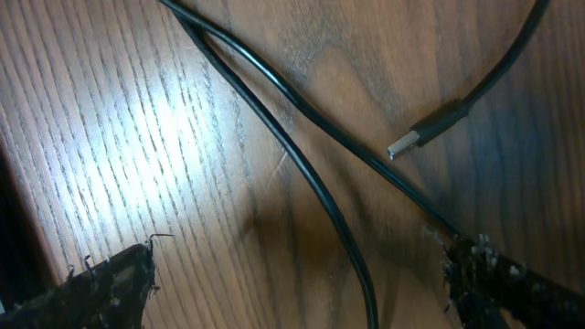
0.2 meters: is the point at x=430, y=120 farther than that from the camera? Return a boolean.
False
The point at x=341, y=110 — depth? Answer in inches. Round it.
Roughly 5 inches from the viewpoint.
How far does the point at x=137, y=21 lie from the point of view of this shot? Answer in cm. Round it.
It's 13 centimeters away.
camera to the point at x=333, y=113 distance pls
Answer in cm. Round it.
It's 13 centimeters away.
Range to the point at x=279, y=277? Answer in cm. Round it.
14 centimeters or so.
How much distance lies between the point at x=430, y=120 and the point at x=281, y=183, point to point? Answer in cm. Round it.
Somewhere around 7 centimeters.
